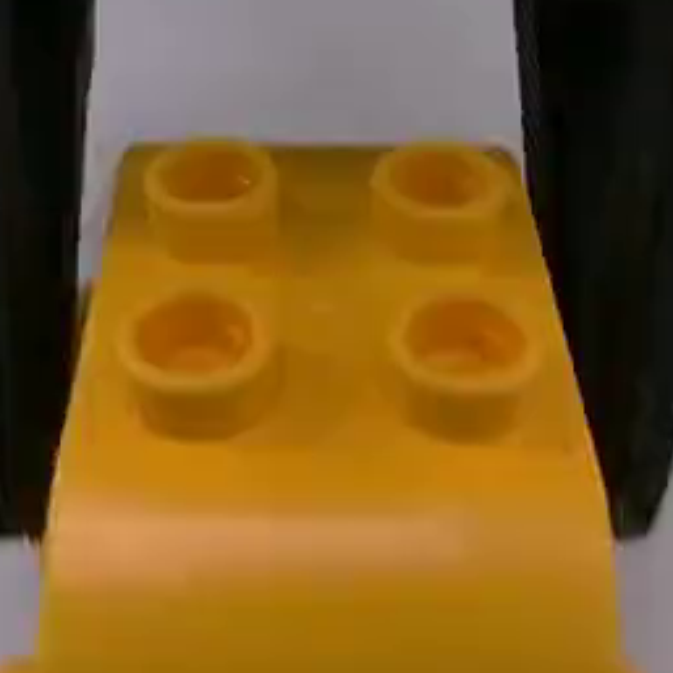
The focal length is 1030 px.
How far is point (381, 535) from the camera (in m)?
0.063
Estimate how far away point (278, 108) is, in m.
0.194
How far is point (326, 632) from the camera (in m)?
0.062
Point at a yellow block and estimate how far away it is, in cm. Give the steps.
Pixel: (331, 650)
Edges: (52, 517), (607, 523)
Span in the image = sqrt((607 - 52)**2 + (523 - 517)**2) = 555 px
Physical span ~ 3.5 cm
Depth = focal length * physical span / span in the image = 1030 * 3.5 / 555 = 6.5 cm
